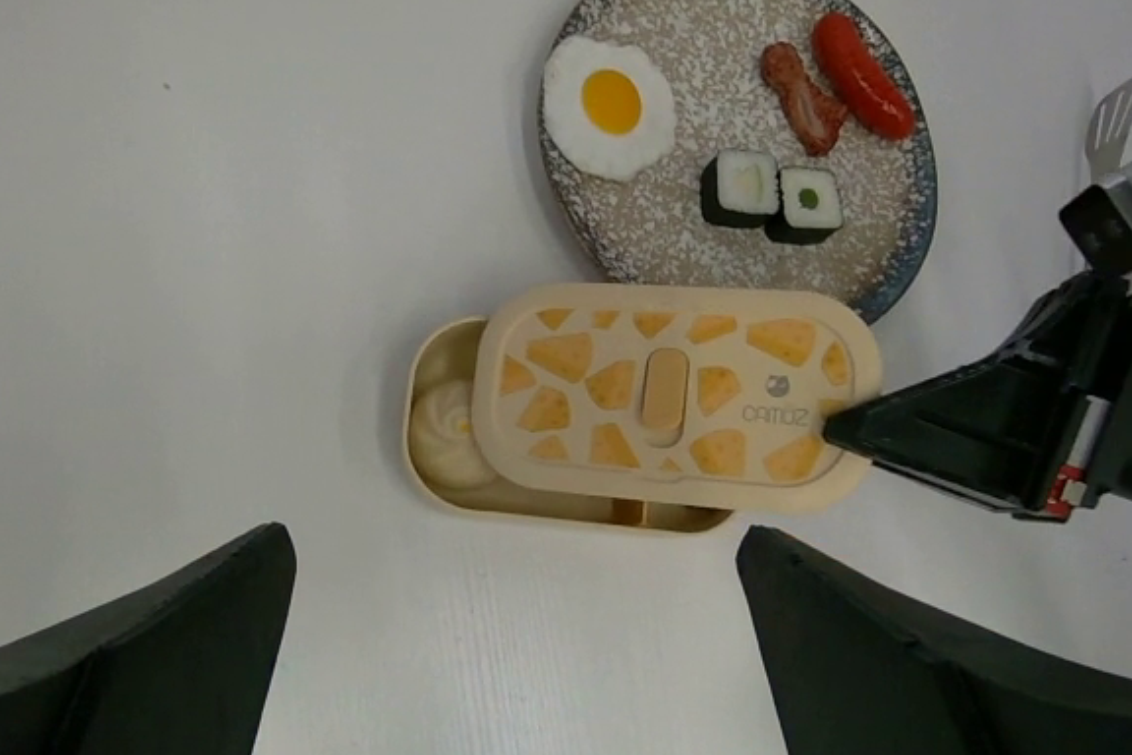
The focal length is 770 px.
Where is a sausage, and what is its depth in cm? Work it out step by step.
Position in the image: (853, 71)
Edge pixels: (820, 21), (900, 137)
Size in pixels = √((900 - 820)² + (137 - 21)²) = 141 px
Real size ≈ 9.3 cm
Depth = focal length × real size / size in pixels = 770 × 9.3 / 141 = 50.8 cm
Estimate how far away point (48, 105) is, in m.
0.398
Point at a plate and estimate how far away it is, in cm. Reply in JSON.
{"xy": [706, 22], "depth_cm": 49.6}
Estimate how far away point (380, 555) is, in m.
0.404
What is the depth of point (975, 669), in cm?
7.9
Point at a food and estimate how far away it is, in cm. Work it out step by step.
Position in the image: (610, 115)
Edge pixels: (609, 44), (609, 177)
Size in pixels = 177 - 44 = 133 px
Real size ≈ 8.2 cm
Depth = focal length × real size / size in pixels = 770 × 8.2 / 133 = 47.5 cm
